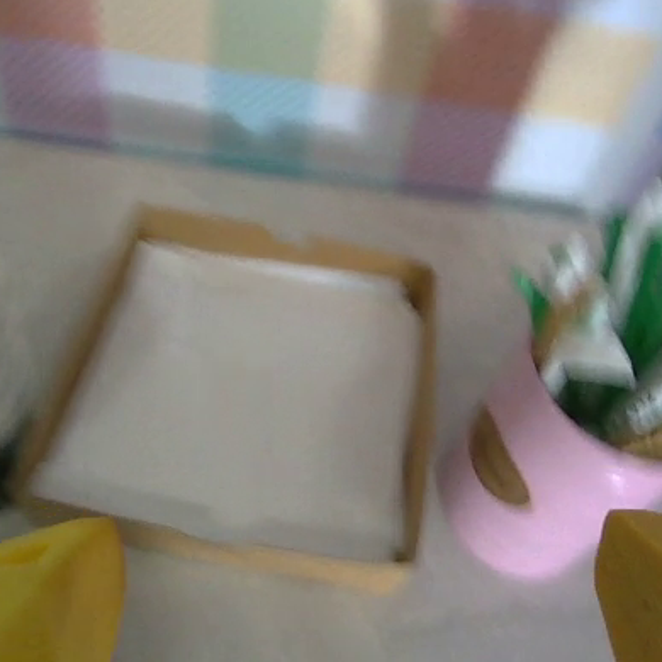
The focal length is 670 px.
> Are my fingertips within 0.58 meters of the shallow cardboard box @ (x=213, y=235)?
Yes.
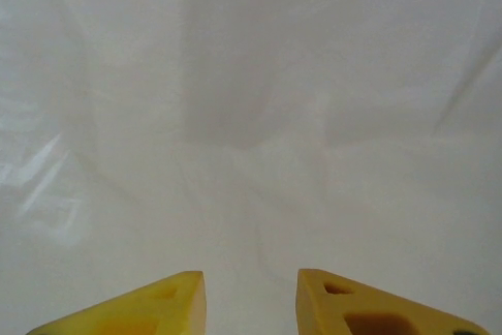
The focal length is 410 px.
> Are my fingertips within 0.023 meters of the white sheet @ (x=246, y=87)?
No.
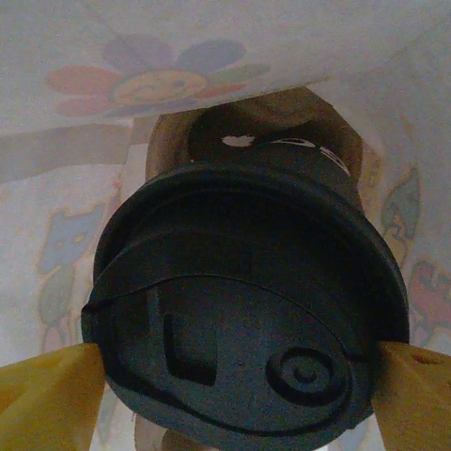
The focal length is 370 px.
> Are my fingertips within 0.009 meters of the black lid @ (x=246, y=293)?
No.
